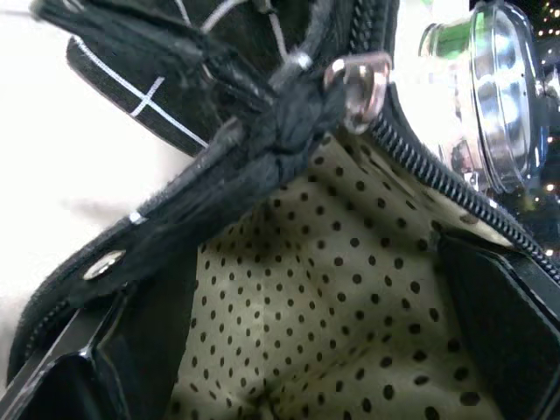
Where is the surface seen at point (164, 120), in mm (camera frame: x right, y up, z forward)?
(-45, 36, 138)

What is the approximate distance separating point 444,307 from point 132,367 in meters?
0.072

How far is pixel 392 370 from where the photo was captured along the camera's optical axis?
87mm

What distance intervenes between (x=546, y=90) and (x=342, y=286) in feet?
1.386

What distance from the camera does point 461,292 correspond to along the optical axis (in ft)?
0.268

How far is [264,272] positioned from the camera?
0.396ft

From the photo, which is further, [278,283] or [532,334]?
[278,283]

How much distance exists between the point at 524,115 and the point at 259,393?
38.7 cm

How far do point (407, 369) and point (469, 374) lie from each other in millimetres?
14

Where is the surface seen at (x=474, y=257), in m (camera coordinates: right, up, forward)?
(0.045, -0.011, 0.077)

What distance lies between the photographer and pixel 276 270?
0.389ft

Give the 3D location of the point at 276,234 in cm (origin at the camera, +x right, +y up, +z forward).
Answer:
(0.1, -0.8, 11.6)

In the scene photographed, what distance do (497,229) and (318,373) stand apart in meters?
0.068

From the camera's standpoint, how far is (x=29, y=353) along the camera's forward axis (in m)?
0.061

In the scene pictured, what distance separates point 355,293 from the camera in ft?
0.331

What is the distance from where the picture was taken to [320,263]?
107 millimetres

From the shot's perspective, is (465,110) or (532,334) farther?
(465,110)

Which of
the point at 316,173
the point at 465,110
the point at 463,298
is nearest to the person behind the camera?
the point at 463,298

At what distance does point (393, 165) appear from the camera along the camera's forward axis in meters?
0.066

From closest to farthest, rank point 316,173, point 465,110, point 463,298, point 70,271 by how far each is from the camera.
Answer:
point 70,271, point 463,298, point 316,173, point 465,110

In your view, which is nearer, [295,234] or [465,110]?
[295,234]

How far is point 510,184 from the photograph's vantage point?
374mm
